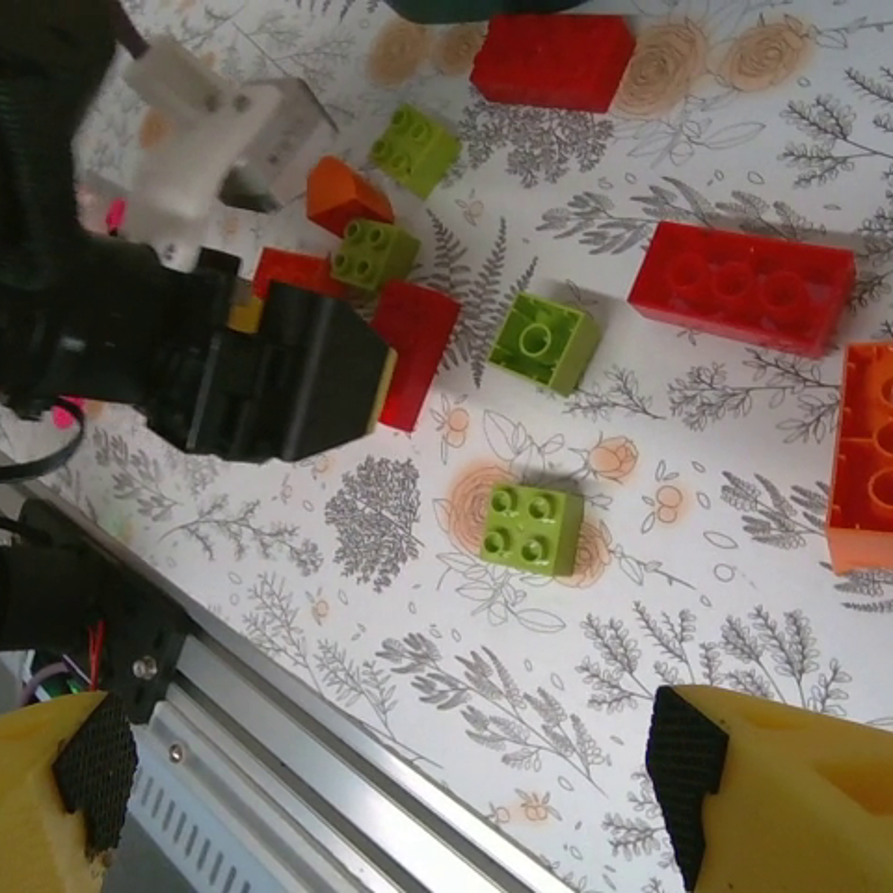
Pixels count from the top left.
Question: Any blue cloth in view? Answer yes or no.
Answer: no

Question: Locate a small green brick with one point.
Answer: [534, 521]

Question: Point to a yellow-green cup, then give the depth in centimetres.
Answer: not in the image

